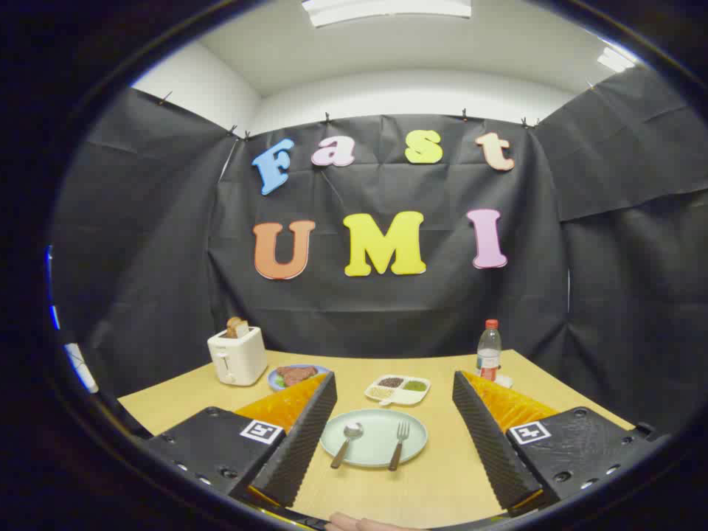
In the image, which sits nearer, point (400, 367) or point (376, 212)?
point (400, 367)

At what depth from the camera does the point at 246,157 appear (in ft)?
3.82

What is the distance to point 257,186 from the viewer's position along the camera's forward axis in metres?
1.14

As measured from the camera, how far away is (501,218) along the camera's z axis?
3.053 ft

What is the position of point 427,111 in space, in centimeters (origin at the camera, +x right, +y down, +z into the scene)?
(36.1, -103.9, 105.3)

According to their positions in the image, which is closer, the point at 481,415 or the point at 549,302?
the point at 481,415

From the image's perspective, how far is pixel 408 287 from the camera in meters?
1.00

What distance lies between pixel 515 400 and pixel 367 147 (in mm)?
1263

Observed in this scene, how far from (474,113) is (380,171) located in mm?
779

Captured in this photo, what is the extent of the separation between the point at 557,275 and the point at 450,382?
2.567 feet

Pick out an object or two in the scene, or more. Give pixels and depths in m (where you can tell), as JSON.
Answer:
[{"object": "pale plate", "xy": [373, 451]}, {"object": "bottle", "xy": [489, 349], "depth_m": 0.468}, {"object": "toaster", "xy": [237, 355], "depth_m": 0.535}, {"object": "wooden table", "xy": [434, 487]}, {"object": "divided dish", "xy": [397, 389], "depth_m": 0.544}]

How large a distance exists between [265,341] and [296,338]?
17.0 centimetres

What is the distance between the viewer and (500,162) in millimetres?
952

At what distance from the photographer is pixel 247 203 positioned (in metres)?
1.12

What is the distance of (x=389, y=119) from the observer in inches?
42.31

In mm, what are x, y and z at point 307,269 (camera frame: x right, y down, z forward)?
(-209, 20, 1060)

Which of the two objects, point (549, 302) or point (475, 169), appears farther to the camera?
point (475, 169)

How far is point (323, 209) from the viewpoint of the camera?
107.7cm
